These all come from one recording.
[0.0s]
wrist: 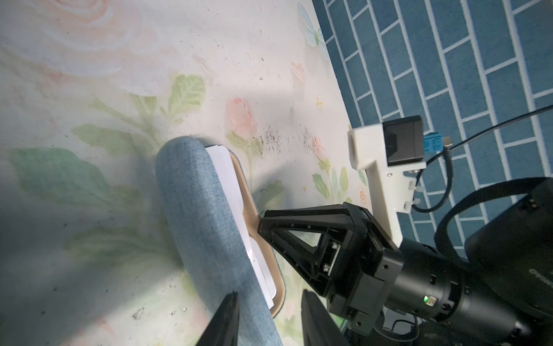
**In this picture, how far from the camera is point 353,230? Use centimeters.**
Relative to the camera, point 353,230 sits at a depth of 15.1 cm.

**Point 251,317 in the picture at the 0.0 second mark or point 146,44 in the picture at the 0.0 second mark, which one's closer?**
The nearer to the camera, of point 146,44 in the picture at the 0.0 second mark and point 251,317 in the picture at the 0.0 second mark, is point 251,317 in the picture at the 0.0 second mark.

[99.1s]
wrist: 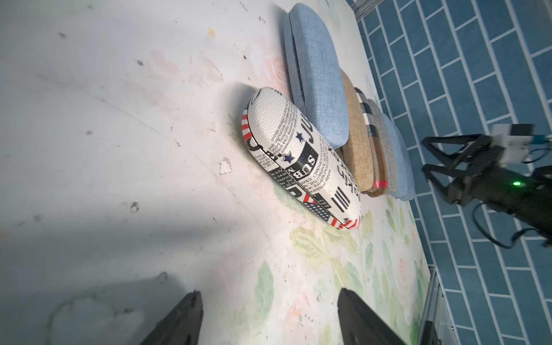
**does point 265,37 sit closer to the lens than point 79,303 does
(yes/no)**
No.

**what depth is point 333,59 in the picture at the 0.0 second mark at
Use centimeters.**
Looking through the camera, point 333,59 in the picture at the 0.0 second mark is about 49.2 cm away.

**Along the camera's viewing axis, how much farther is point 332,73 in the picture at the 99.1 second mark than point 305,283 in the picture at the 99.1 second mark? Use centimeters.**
The difference in camera distance, point 332,73 in the picture at the 99.1 second mark minus point 305,283 in the picture at the 99.1 second mark, is 3.9 cm.

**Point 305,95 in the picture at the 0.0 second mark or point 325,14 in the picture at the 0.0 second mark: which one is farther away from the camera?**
From the camera's viewpoint, the farther of point 305,95 in the picture at the 0.0 second mark and point 325,14 in the picture at the 0.0 second mark is point 325,14 in the picture at the 0.0 second mark.

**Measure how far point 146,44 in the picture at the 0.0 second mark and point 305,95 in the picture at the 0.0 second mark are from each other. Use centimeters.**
Taking depth into account, point 146,44 in the picture at the 0.0 second mark and point 305,95 in the picture at the 0.0 second mark are 24.3 cm apart.

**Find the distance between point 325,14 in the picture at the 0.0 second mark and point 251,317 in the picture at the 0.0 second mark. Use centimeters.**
The distance from point 325,14 in the picture at the 0.0 second mark to point 251,317 in the picture at the 0.0 second mark is 60.3 cm.

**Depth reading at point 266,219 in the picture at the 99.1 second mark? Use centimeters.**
The distance from the camera to point 266,219 in the picture at the 99.1 second mark comes out to 15.3 cm.

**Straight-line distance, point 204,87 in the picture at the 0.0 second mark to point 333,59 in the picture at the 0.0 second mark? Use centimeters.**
The vector from point 204,87 in the picture at the 0.0 second mark to point 333,59 in the picture at the 0.0 second mark has a length of 42.2 cm.

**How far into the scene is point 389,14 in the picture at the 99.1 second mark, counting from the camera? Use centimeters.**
The z-distance from the camera to point 389,14 in the picture at the 99.1 second mark is 54.1 cm.

